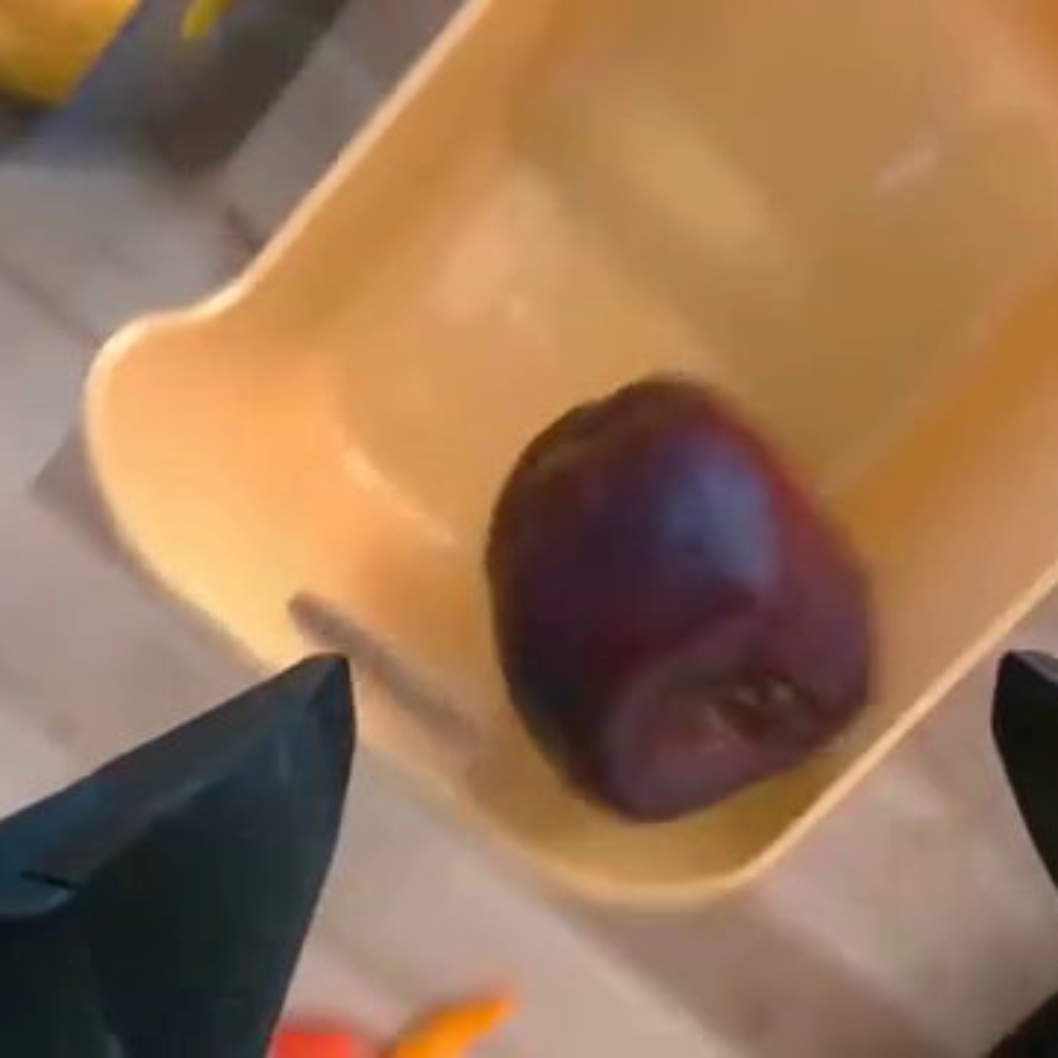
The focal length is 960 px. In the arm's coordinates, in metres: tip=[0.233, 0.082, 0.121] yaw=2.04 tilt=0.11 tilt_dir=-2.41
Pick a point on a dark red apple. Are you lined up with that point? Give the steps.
Dark red apple: pixel (680, 592)
Spot straight below the gripper: (683, 607)
Gap right in the picture ≈ 0.000 m
Gap up in the picture ≈ 0.002 m
Picture right, in the arm's axes = (cos(yaw), sin(yaw)) = (cos(2.04), sin(2.04)) = (-0.452, 0.892)
Picture up, in the arm's axes = (-sin(yaw), cos(yaw)) = (-0.892, -0.452)
Move = gap right * picture right + gap up * picture up = 0.000 * (-0.452, 0.892) + 0.002 * (-0.892, -0.452) = (-0.002, -0.001) m
New position = tip + move = (0.233, 0.082) + (-0.002, -0.001) = (0.231, 0.081) m
Distance to move = sqrt((-0.002)^2 + (-0.001)^2) = 0.002 m
Lined up (within 0.02 m)? 0.002 < 0.02, so yes
